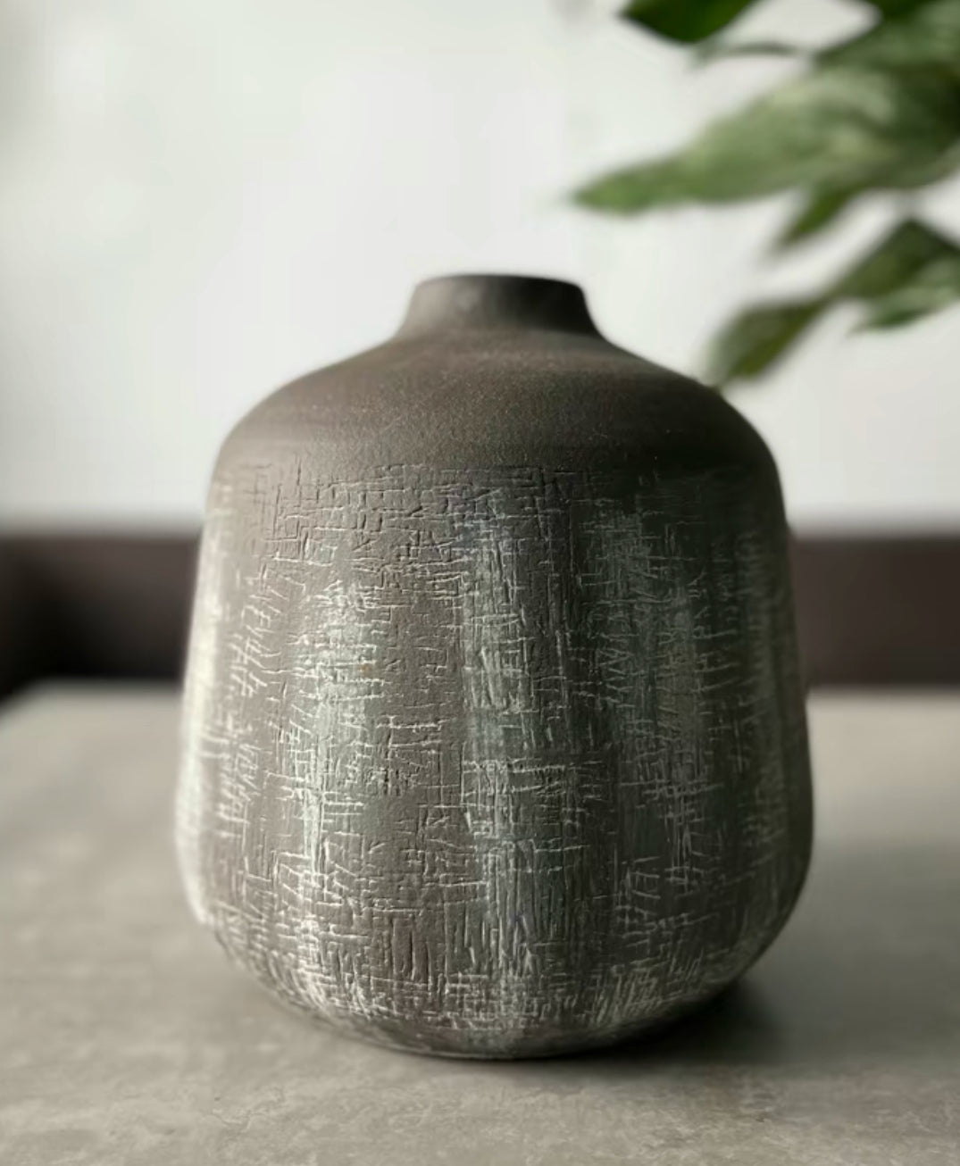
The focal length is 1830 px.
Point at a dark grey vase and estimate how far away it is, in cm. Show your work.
Position in the image: (494, 689)
Edge pixels: (494, 281), (494, 1056)
Size in pixels = 1056 - 281 = 775 px
Real size ≈ 20.9 cm
Distance from the camera = focal length * real size / size in pixels = 1830 * 20.9 / 775 = 49.4 cm
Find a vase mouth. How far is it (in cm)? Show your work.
Position in the image: (496, 304)
Edge pixels: (410, 304), (589, 309)
Size in pixels = sqrt((589 - 410)^2 + (309 - 304)^2) = 179 px
Real size ≈ 5.4 cm
Distance from the camera = focal length * real size / size in pixels = 1830 * 5.4 / 179 = 55.2 cm
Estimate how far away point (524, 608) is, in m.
0.484
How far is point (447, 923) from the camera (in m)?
0.487
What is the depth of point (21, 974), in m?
0.609
